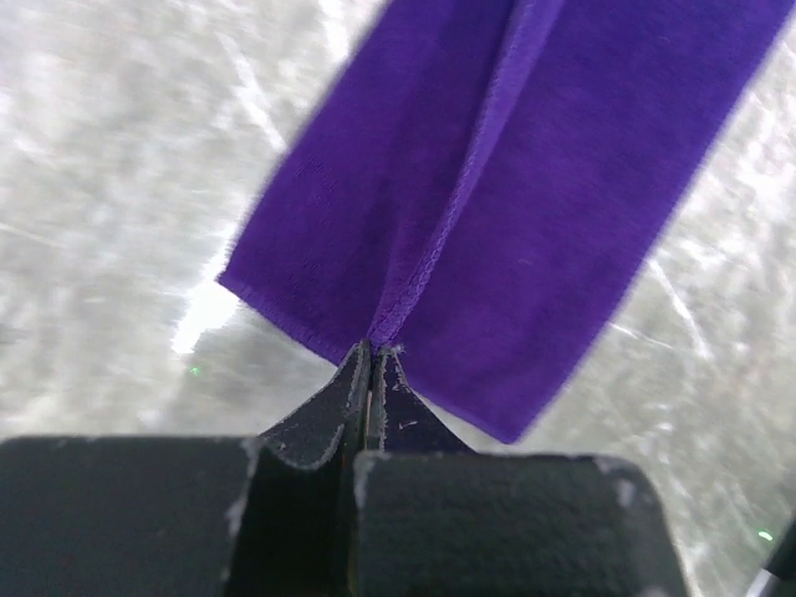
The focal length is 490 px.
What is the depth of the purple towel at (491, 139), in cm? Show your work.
True size ~ 17.8 cm
Endpoints: (354, 59), (654, 235)
Size in pixels = sqrt((654 - 354)**2 + (235 - 59)**2) = 348 px
Depth = focal length * true size / size in pixels = 490 * 17.8 / 348 = 25.1 cm
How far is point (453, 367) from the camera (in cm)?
24.3
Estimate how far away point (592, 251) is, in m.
0.251
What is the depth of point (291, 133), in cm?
21.8
